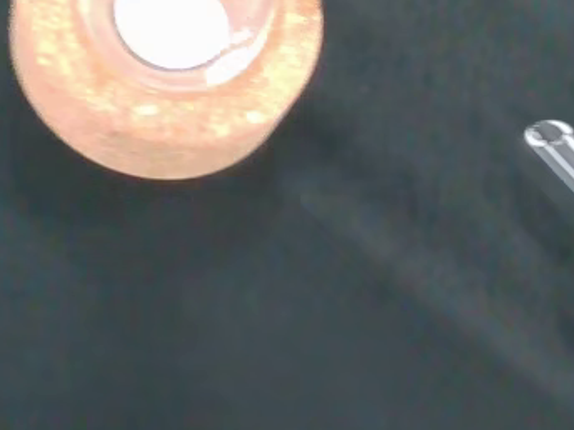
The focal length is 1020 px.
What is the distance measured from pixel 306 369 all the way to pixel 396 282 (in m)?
0.039

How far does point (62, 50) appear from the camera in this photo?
10.04 inches

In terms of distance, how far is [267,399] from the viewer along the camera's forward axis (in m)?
0.272

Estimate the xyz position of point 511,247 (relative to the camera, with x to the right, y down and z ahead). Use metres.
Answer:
(0.068, 0.010, 0.309)

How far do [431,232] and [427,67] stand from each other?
0.175ft

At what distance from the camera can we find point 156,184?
0.281 metres

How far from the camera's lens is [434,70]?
31.9 centimetres

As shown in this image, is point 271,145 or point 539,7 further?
point 539,7

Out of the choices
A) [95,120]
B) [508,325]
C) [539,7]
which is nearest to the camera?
[95,120]

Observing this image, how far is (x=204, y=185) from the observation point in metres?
0.285

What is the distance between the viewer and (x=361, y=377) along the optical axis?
0.282 m

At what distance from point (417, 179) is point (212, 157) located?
68 millimetres

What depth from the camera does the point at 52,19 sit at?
0.256 metres

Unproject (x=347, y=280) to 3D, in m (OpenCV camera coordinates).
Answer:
(0.017, 0.019, 0.290)

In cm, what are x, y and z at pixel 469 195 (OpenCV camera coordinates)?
(5.6, -0.6, 31.0)

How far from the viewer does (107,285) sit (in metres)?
0.269

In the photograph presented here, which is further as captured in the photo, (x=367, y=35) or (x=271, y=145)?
(x=367, y=35)

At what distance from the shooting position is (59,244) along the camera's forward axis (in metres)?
0.268

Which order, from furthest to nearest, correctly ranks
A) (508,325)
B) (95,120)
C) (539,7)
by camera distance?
(539,7), (508,325), (95,120)

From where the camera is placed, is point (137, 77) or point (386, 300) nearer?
point (137, 77)

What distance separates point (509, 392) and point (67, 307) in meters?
0.129

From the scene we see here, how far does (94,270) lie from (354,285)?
73 millimetres

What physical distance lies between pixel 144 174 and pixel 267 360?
61 mm
